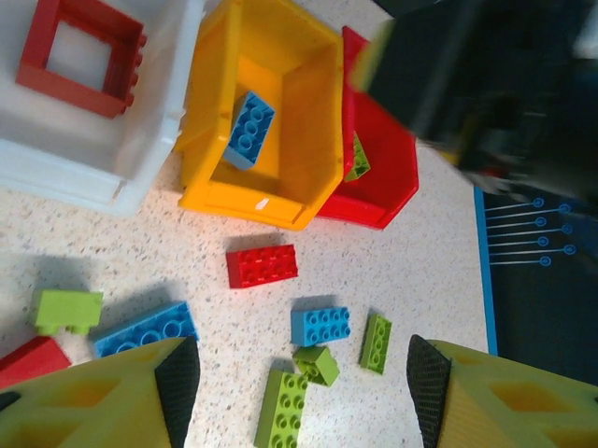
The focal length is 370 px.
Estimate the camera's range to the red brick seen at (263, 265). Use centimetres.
31.5cm
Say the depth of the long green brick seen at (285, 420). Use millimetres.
307mm
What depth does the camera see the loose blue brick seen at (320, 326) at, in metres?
0.353m
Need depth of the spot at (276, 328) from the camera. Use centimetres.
33.9cm
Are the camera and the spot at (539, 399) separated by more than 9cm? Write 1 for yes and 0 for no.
0
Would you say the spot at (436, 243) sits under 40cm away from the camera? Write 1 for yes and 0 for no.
0
